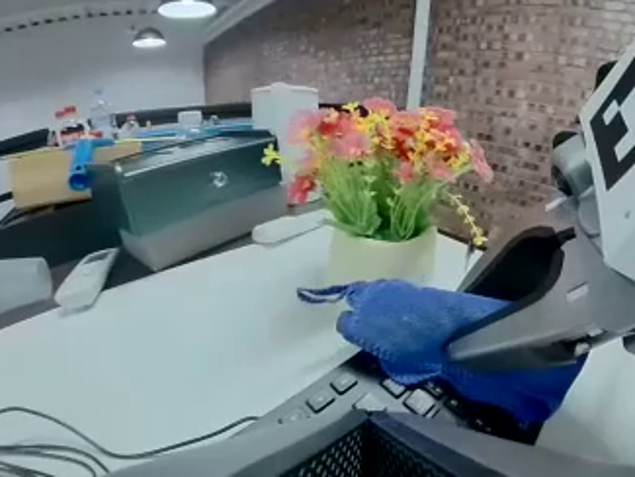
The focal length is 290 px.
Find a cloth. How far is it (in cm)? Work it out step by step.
Position in the image: (417, 321)
Opposite edges: (421, 385), (453, 292)
Size in pixels = √((453 − 421)² + (385 − 292)²) = 98 px
True size ≈ 6.3 cm
Distance = focal length × true size ÷ size in pixels = 290 × 6.3 ÷ 98 = 18.6 cm
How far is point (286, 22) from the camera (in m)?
2.72
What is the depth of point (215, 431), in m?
0.17
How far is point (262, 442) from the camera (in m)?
0.08
